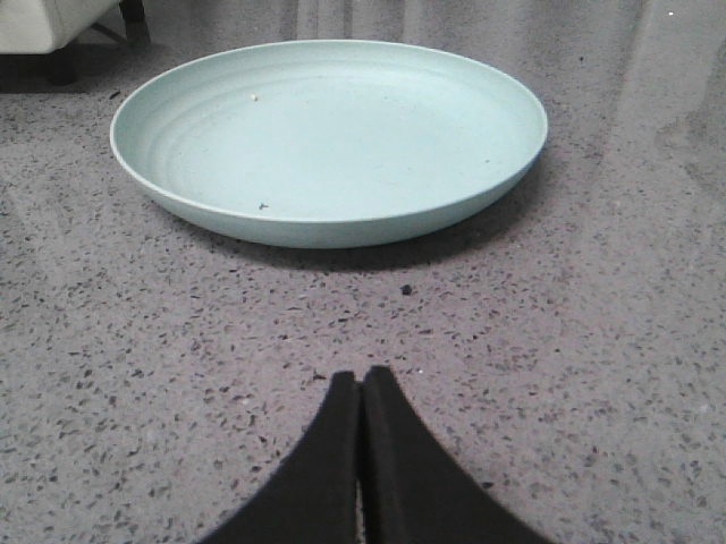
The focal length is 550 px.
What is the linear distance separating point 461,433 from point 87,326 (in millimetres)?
127

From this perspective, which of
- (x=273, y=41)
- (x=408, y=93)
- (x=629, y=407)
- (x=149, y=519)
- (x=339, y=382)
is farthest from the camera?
(x=273, y=41)

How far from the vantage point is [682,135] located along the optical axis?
0.305m

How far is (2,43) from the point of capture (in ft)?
1.050

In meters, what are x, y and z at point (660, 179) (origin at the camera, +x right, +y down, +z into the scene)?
(0.140, -0.038, 0.267)

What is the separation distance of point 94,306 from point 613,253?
19.6 centimetres

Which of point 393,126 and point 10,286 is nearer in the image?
point 10,286

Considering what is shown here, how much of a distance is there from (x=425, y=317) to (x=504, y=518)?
0.417 feet

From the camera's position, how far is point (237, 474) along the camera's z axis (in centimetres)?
14.6

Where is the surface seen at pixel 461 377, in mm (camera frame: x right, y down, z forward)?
(29, 36, 172)

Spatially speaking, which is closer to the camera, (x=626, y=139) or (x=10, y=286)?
(x=10, y=286)

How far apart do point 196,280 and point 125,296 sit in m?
0.025

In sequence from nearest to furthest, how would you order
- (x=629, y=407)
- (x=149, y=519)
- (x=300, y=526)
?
(x=300, y=526)
(x=149, y=519)
(x=629, y=407)

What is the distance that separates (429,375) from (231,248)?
0.320ft

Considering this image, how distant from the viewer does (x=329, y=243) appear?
0.203m

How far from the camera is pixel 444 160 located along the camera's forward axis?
27.4cm

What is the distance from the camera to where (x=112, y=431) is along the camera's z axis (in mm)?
156

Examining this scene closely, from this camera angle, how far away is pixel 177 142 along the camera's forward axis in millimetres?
282

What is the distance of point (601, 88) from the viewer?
0.357 m

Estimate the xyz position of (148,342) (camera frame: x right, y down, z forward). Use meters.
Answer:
(-0.072, 0.027, 0.182)

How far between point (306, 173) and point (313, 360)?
0.115 meters

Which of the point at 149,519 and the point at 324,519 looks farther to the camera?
the point at 149,519

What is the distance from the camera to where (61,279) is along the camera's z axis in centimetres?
20.7
